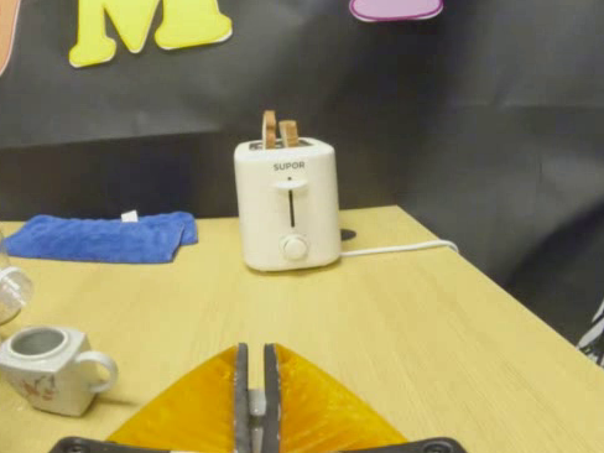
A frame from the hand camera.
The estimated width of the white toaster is 5 inches.
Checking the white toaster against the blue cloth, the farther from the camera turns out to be the blue cloth.
